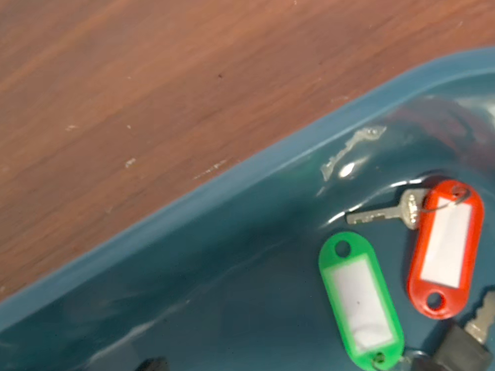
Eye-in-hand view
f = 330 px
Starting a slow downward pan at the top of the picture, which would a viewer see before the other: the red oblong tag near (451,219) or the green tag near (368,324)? The red oblong tag.
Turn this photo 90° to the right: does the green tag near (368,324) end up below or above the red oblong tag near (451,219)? Above.
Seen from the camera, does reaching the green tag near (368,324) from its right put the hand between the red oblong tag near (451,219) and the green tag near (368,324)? Yes.
